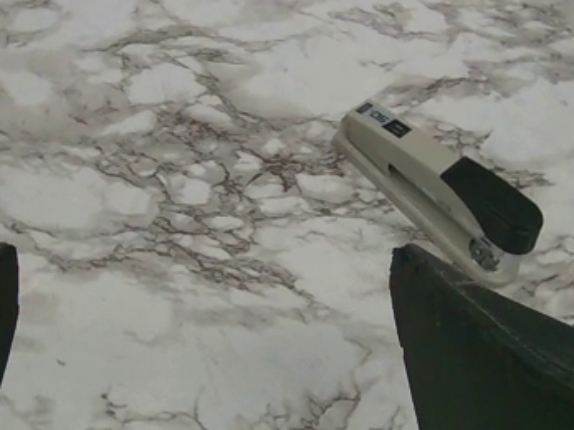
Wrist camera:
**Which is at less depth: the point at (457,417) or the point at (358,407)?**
point at (457,417)

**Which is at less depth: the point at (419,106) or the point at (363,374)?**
point at (363,374)

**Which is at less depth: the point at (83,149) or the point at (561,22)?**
point at (83,149)

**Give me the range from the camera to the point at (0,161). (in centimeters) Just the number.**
43.2

